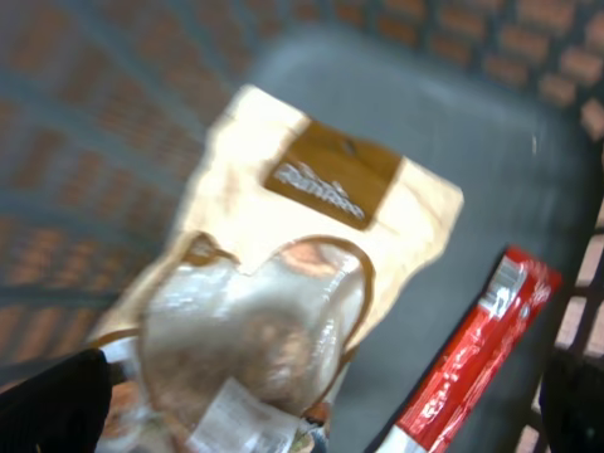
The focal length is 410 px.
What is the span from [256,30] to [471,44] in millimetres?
129

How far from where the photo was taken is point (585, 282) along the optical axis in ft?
0.699

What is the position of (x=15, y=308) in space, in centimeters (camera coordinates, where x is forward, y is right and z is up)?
(17.7, -12.1, -3.5)

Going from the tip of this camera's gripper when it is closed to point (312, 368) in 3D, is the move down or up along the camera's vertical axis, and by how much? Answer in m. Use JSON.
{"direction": "down", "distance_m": 0.044}

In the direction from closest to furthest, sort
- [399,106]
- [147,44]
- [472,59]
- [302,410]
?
[147,44]
[302,410]
[472,59]
[399,106]

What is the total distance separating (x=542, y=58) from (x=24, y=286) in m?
0.279

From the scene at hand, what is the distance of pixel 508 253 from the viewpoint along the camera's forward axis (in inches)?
9.43

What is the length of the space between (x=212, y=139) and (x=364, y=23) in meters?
0.120

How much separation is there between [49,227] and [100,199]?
0.026m

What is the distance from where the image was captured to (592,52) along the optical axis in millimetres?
200

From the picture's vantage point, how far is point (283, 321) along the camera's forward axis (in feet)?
0.758

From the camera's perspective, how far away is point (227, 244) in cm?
24.5

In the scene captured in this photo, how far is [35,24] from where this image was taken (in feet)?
0.448

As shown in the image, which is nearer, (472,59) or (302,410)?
(302,410)

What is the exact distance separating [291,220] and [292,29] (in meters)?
0.127

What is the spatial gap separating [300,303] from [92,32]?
0.160 metres

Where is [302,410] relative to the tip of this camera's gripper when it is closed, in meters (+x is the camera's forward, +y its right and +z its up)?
(0.126, -0.003, -0.066)

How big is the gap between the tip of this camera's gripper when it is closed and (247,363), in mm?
142

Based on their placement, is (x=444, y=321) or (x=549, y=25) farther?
(x=444, y=321)

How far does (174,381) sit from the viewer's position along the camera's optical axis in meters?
0.226

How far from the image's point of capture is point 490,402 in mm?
231

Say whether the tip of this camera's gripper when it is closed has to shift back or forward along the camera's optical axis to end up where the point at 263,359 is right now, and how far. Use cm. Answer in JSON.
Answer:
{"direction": "forward", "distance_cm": 13.2}

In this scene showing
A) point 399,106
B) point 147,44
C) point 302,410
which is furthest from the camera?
point 399,106

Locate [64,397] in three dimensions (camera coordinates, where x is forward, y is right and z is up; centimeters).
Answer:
(7.7, -4.4, -3.2)

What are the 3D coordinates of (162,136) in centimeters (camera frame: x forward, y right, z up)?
(21.8, -7.3, 4.7)

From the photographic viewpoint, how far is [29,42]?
0.137 m

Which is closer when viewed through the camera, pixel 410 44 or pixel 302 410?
pixel 302 410
